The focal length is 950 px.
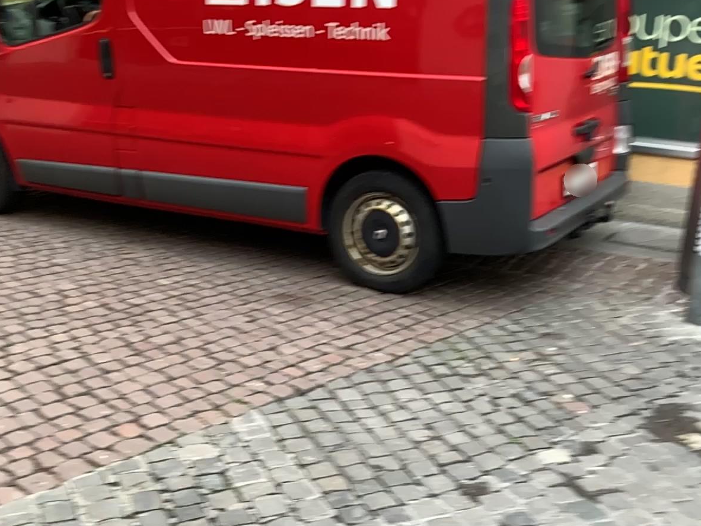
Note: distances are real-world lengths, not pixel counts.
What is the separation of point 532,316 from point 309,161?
1.36 metres

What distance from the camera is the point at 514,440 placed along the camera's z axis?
332 cm

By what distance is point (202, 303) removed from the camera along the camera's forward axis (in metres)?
4.64

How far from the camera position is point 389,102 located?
4.61 m

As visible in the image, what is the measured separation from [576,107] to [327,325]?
1623 mm

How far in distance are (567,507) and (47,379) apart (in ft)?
6.74

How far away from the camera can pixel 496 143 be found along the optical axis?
4.46 meters

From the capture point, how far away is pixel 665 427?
3.45m

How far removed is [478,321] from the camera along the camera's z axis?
4.57m

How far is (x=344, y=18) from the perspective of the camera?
15.1 ft

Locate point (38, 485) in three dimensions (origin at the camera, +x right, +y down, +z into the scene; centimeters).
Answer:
(-96, 69, 290)

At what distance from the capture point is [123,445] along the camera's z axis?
3178mm

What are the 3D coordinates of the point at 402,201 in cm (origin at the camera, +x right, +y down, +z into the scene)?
(26, -31, 469)

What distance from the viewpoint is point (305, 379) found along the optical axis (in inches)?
150

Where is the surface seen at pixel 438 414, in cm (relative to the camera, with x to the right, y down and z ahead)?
(33, 57, 352)

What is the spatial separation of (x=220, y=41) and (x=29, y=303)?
1659 mm
